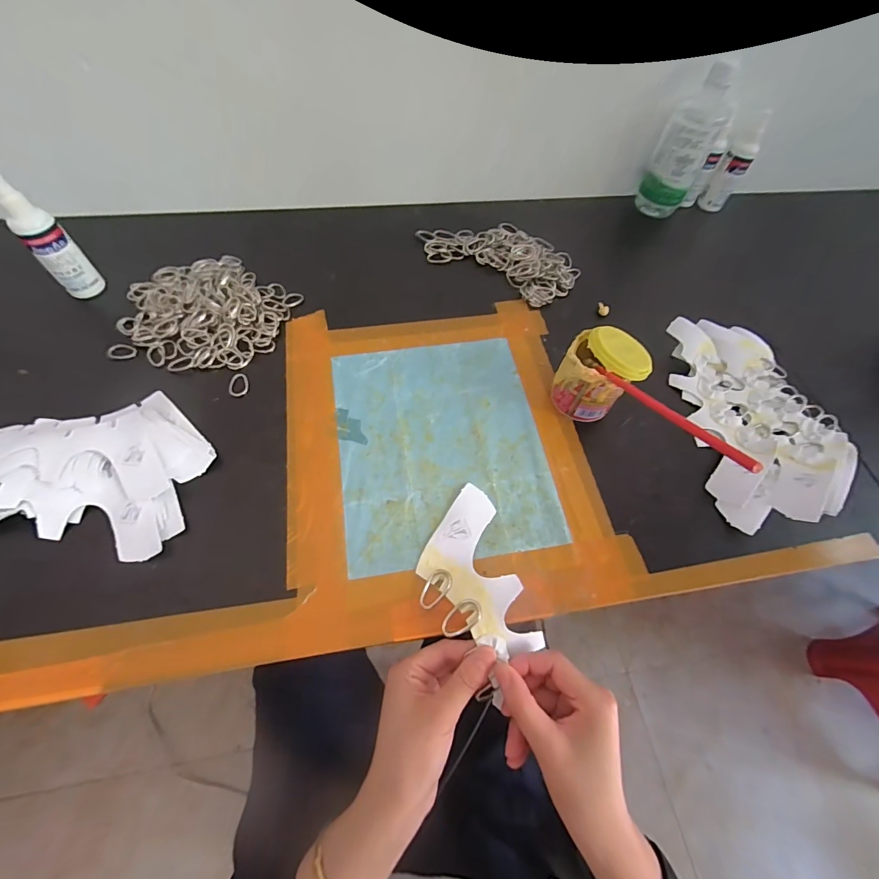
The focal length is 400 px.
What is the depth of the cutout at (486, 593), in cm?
33.1
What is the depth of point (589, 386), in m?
0.376
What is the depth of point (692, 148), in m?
0.547
